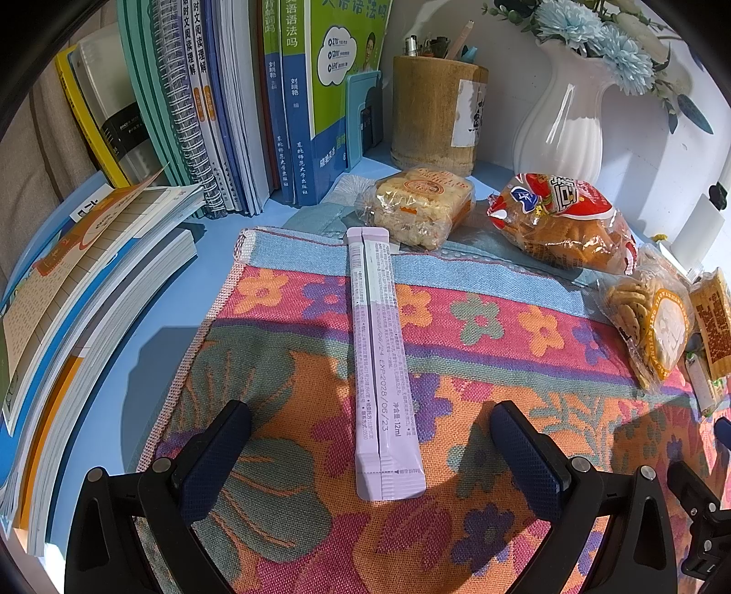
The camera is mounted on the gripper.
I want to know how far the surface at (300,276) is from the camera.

143 mm

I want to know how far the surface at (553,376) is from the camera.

110 mm

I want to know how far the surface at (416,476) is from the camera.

88 mm

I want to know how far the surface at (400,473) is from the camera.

89 mm

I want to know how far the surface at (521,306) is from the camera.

133 mm

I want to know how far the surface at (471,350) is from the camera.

120 mm

